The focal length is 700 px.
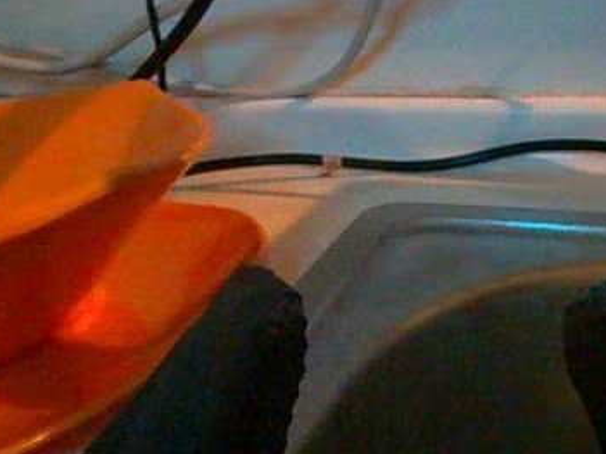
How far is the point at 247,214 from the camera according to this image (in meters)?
0.32

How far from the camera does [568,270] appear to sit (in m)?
0.24

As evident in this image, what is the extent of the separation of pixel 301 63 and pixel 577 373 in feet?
0.96

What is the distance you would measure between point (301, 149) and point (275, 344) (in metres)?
0.29

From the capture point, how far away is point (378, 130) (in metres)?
0.36

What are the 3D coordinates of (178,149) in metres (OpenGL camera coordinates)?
(-0.034, 0.022, -0.200)

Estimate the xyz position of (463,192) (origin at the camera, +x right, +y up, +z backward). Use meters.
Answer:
(0.075, 0.016, -0.314)

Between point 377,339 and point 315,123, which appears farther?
point 315,123

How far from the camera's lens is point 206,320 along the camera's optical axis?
8.7cm

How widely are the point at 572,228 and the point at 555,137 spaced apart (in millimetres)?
74

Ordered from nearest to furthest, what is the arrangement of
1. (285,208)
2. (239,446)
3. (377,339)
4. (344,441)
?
(239,446)
(344,441)
(377,339)
(285,208)

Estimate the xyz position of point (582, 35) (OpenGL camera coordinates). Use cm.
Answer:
(13.0, 9.0, -31.0)

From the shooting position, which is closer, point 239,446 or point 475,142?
point 239,446

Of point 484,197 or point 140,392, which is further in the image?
point 484,197

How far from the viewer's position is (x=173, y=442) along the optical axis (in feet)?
0.22

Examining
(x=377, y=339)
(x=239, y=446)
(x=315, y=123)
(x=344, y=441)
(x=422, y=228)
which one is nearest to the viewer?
(x=239, y=446)

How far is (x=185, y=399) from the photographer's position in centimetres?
7.2

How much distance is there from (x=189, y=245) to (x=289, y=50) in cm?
13.9

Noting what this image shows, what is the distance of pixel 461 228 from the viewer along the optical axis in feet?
0.91

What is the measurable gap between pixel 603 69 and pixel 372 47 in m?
0.12

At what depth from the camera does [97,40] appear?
15.79 inches

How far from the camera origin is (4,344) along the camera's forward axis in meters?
0.20

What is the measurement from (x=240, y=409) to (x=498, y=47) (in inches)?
11.60
